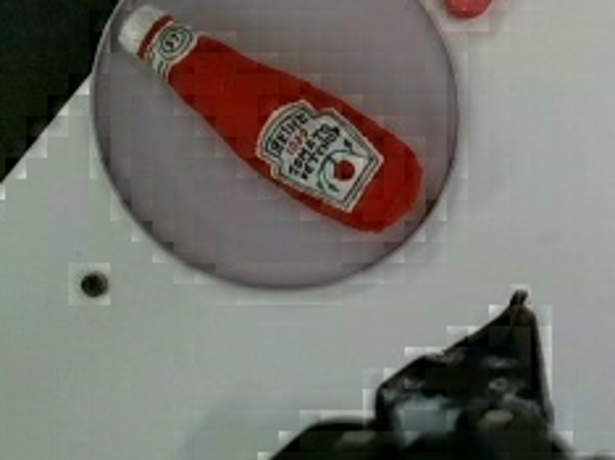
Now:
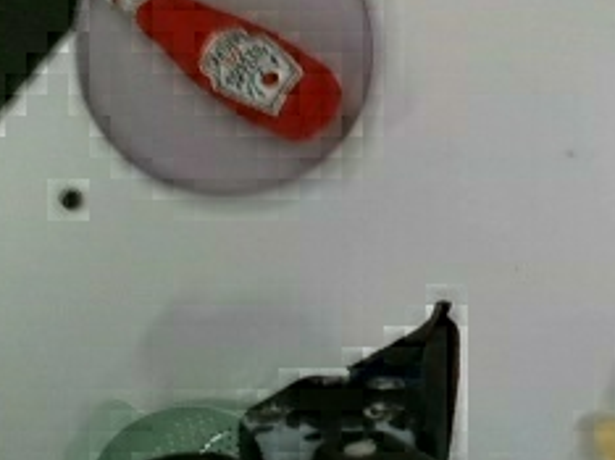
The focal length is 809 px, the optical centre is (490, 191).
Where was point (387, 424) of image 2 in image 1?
on the gripper
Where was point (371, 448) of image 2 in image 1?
on the gripper
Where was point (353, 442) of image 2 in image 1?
on the gripper
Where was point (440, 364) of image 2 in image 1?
on the gripper
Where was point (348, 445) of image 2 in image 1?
on the gripper
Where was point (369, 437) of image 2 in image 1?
on the gripper
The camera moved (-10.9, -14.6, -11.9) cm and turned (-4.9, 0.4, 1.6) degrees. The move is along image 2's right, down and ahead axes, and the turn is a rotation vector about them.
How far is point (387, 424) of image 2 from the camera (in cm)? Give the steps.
Same point in image 1: it moves with the camera, so can't triangulate
Estimated depth ≈ 10.9 cm
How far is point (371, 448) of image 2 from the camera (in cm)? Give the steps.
Same point in image 1: it moves with the camera, so can't triangulate
Estimated depth ≈ 10.1 cm
